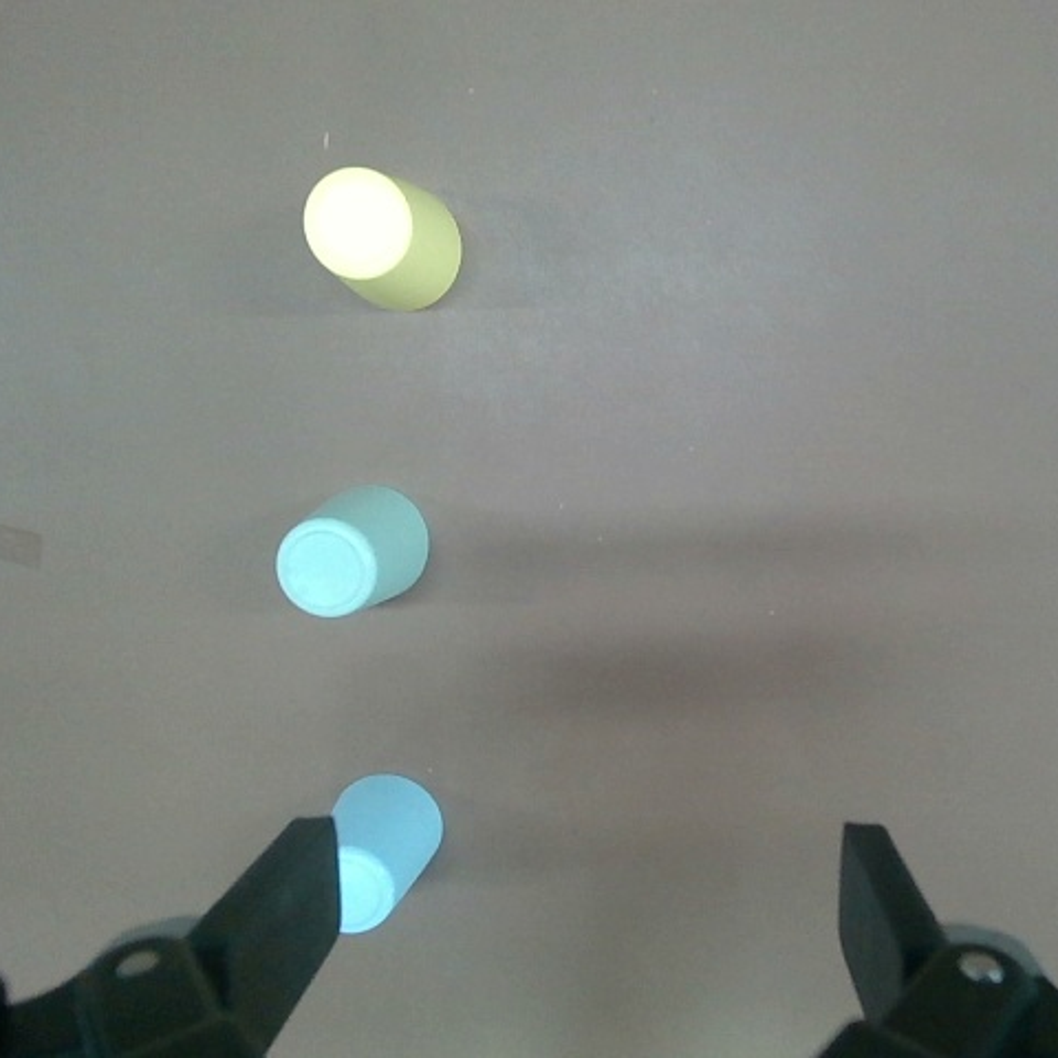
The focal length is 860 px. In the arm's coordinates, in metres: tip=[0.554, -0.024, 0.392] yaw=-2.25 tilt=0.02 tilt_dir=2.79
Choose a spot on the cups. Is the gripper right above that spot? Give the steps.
Cups: at (351, 552)
Where the gripper would land: (629, 541)
Offset right in the image: about -0.151 m
Offset up in the image: about 0.009 m
Image right, in the arm's axes = (cos(yaw), sin(yaw)) = (cos(-2.25), sin(-2.25)) = (-0.628, -0.778)
Image up, in the arm's axes = (-sin(yaw), cos(yaw)) = (0.778, -0.628)
Move = offset right * image right + offset up * image up = -0.151 * (-0.628, -0.778) + 0.009 * (0.778, -0.628) = (0.102, 0.112) m
Target = tip + move = (0.554, -0.024) + (0.102, 0.112) = (0.656, 0.088) m
Distance to move = sqrt(0.102^2 + 0.112^2) = 0.151 m
Lined up (within 0.02 m)? 0.151 >= 0.02, so no
